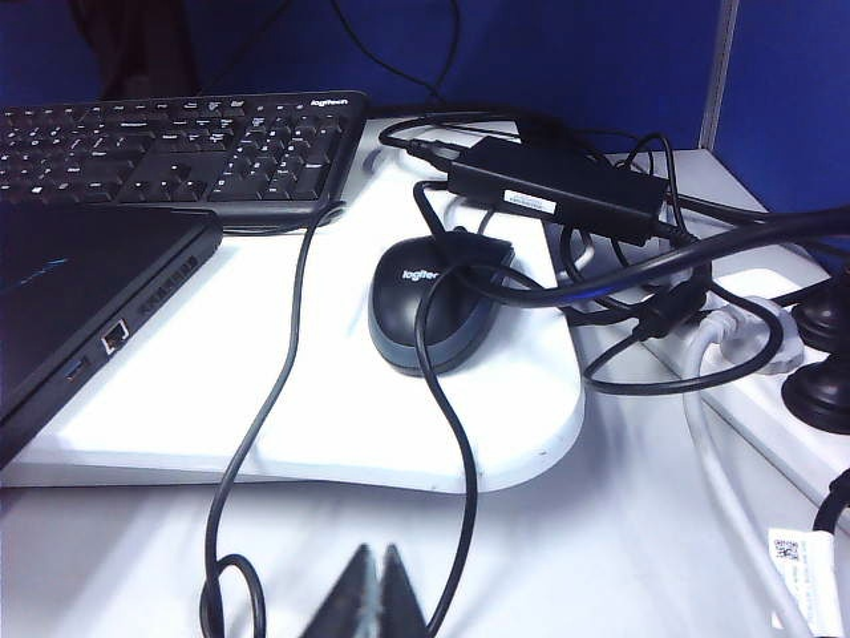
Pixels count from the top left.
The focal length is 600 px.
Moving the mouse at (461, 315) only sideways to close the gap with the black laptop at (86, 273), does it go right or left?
Left

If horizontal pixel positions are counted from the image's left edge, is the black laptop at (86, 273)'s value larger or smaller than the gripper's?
Smaller

